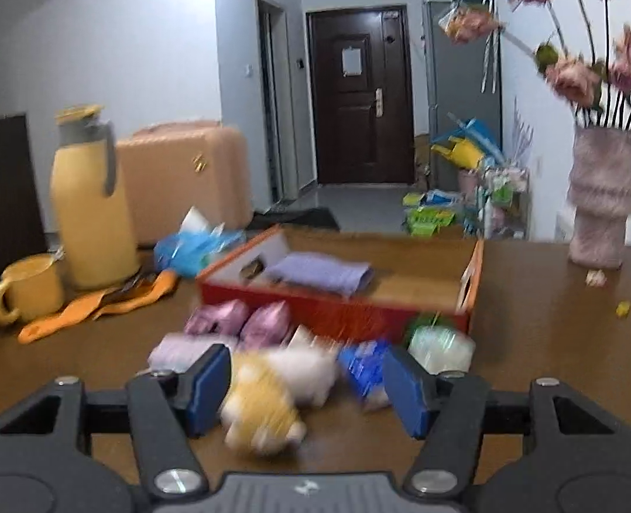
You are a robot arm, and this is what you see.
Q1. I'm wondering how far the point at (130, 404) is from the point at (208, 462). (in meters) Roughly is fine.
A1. 0.29 m

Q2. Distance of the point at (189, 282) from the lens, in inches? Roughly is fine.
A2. 27 in

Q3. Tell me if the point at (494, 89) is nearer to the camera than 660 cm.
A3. yep

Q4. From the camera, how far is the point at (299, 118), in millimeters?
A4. 4543 mm

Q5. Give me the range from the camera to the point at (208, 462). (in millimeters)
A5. 324 mm

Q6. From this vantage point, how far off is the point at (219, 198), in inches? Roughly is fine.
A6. 31 in

